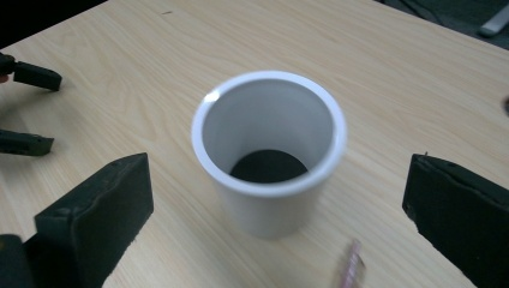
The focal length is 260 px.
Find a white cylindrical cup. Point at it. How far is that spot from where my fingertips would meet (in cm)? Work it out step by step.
Where the fingertips would meet: at (274, 159), depth ≈ 11.2 cm
White cylindrical cup: at (269, 111), depth ≈ 19.1 cm
Ahead = object depth - fingertip depth = 19.1 - 11.2 = 7.9 cm
Right of the fingertips ≈ 0.2 cm
Down from the fingertips ≈ -3.1 cm
Straight-line distance = √(ahead² + right² + down²) = √(7.9² + 0.2² + (-3.1)²) = 8.5 cm
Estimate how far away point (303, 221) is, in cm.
19.2
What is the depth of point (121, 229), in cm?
7.0
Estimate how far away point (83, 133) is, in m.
0.274
